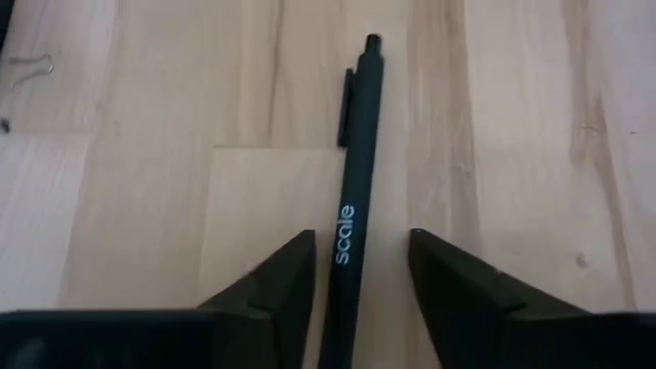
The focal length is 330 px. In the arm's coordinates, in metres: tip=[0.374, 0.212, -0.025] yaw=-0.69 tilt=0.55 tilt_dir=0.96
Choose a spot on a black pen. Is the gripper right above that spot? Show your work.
Black pen: at (354, 195)
Spot straight below the gripper: (361, 241)
Error right in the image ~ -0.002 m
Error up in the image ~ 0.012 m
Image right, in the arm's axes = (cos(yaw), sin(yaw)) = (cos(-0.69), sin(-0.69)) = (0.771, -0.637)
Image up, in the arm's axes = (-sin(yaw), cos(yaw)) = (0.637, 0.771)
Move = error right * image right + error up * image up = -0.002 * (0.771, -0.637) + 0.012 * (0.637, 0.771) = (0.006, 0.011) m
New position = tip + move = (0.374, 0.212) + (0.006, 0.011) = (0.380, 0.223) m
Distance to move = sqrt(0.006**2 + 0.011**2) = 0.013 m
Lined up (within 0.02 m)? 0.013 < 0.02, so yes
